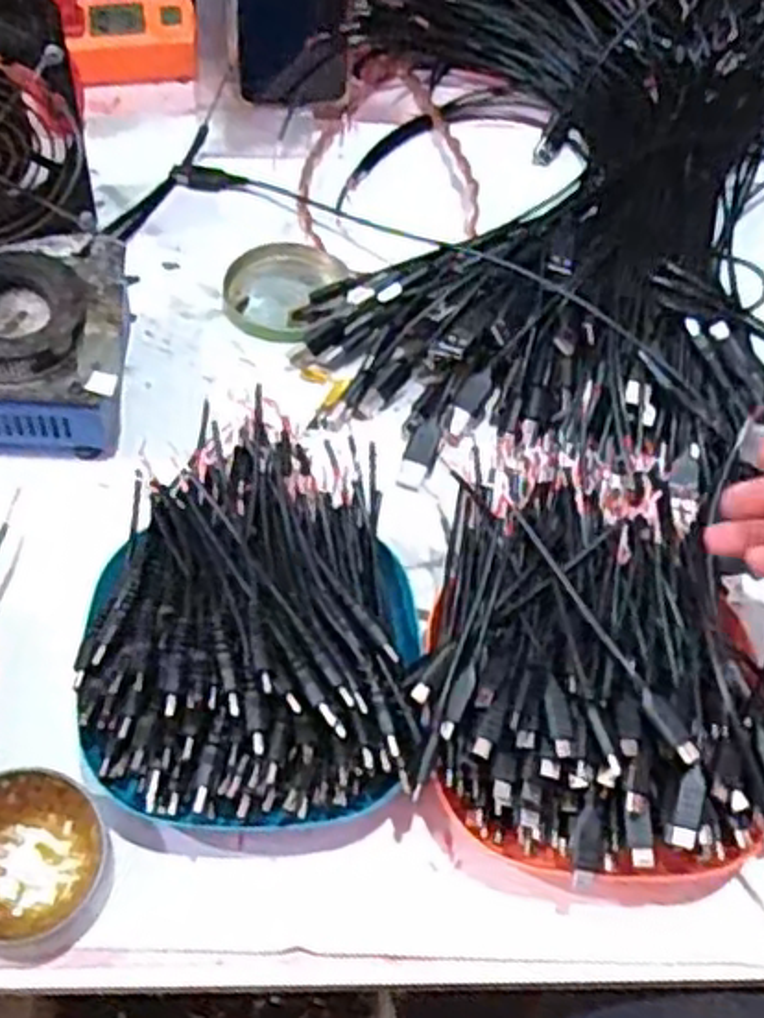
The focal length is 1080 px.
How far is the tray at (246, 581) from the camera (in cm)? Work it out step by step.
Endpoints: (255, 390), (252, 828)
Physical size ≈ 18.3 cm
Size in pixels = √((255 - 252)² + (828 - 390)²) = 438 px
Depth = focal length × physical size / size in pixels = 1080 × 18.3 / 438 = 45.1 cm
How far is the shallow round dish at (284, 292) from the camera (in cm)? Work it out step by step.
Endpoints: (224, 274), (350, 274)
Physical size ≈ 6.9 cm
Size in pixels = 350 - 224 = 126 px
Depth = focal length × physical size / size in pixels = 1080 × 6.9 / 126 = 59.1 cm
